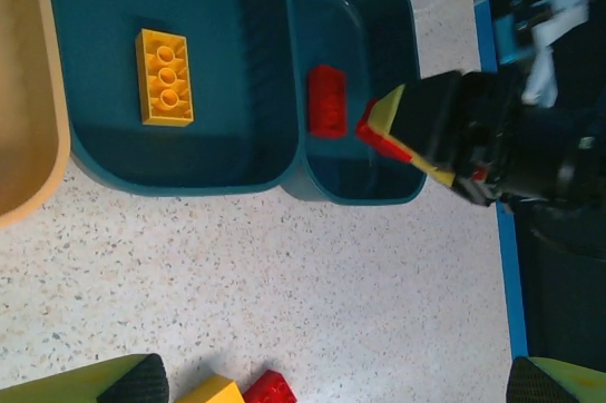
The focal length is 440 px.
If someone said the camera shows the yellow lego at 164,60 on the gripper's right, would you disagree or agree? disagree
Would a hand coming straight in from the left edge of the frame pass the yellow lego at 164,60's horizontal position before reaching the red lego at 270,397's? yes
